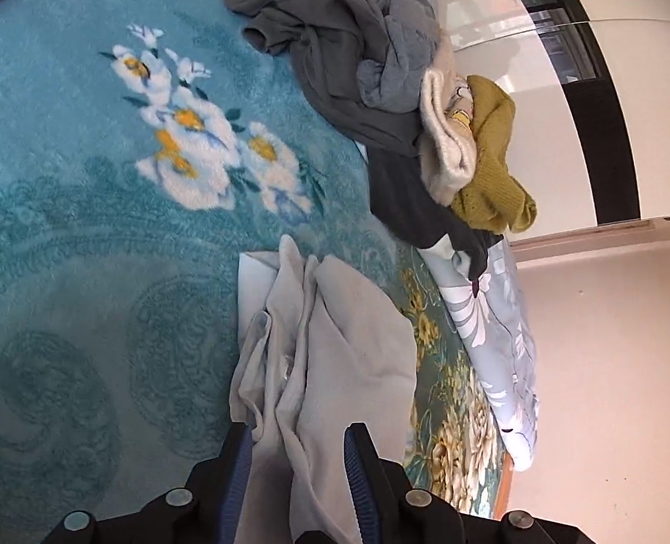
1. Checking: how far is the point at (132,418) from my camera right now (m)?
It's roughly 0.147 meters from the lens.
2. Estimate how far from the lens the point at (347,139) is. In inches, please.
The depth is 17.0 inches.
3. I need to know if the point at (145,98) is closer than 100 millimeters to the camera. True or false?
false
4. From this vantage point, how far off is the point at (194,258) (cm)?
Estimated at 21.1 centimeters.
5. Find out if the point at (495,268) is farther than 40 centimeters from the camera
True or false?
true
